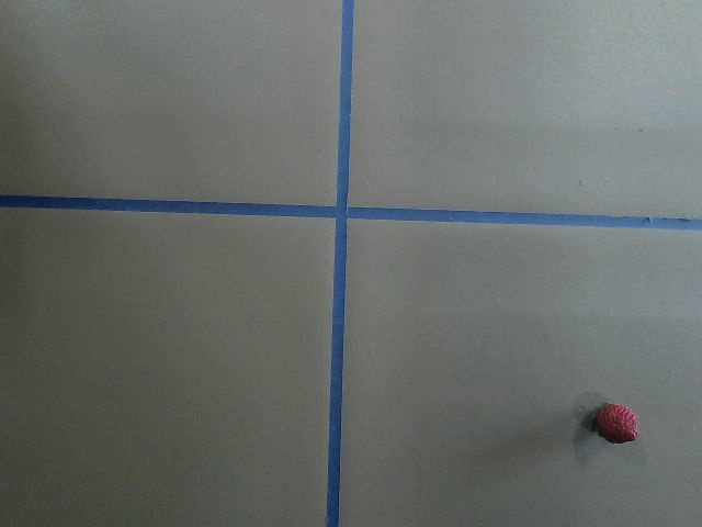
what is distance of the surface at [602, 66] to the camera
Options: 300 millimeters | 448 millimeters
448 millimeters
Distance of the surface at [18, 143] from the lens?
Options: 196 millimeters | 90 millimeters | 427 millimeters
427 millimeters
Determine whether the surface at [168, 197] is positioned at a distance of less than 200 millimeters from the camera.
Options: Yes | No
No
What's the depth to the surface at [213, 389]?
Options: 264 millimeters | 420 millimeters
420 millimeters
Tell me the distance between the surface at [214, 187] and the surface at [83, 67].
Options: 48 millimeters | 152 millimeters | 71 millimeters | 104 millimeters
152 millimeters
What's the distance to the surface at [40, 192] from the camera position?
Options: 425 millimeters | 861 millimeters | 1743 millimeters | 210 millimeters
425 millimeters
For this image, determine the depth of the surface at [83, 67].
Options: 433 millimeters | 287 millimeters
433 millimeters
